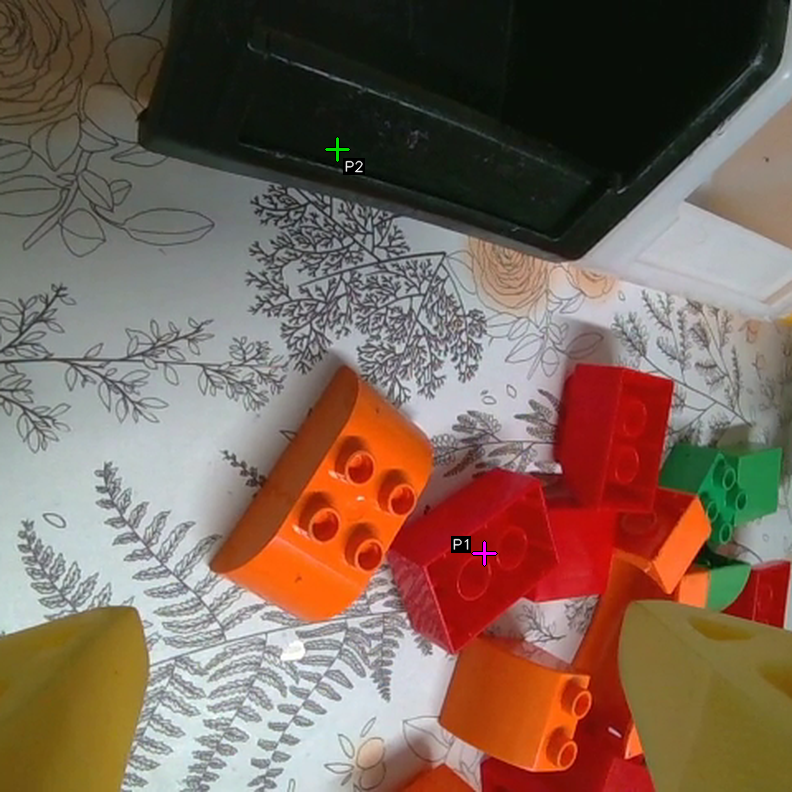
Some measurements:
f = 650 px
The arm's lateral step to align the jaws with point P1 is 0.030 meters right.
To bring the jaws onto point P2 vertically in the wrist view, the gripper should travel 0.060 meters up.
